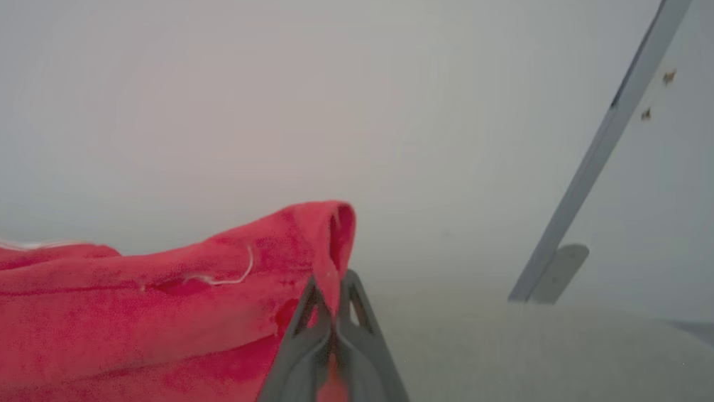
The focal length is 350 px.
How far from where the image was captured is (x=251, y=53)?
0.275 meters

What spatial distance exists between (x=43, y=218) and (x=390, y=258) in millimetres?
415

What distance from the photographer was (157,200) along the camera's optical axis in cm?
36.0

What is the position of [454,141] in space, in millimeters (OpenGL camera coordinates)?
(90, 55, -337)

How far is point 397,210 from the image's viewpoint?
0.383m

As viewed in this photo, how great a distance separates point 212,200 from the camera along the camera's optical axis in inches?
14.36

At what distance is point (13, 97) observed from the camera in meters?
0.278

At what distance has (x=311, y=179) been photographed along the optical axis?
1.159 feet

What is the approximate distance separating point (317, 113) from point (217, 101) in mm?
88

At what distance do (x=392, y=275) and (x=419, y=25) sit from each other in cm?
28.5

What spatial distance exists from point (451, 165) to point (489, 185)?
0.050m

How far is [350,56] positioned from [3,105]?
317mm

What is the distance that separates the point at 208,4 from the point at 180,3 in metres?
0.020

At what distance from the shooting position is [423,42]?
0.282m

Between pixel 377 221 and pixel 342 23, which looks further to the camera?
pixel 377 221

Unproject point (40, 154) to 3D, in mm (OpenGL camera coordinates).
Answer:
(-317, 48, -318)

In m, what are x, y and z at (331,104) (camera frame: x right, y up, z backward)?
(-0.022, 0.084, -0.306)

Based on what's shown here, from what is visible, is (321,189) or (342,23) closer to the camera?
(342,23)

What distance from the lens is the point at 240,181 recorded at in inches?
13.84

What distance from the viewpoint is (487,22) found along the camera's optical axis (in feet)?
0.908
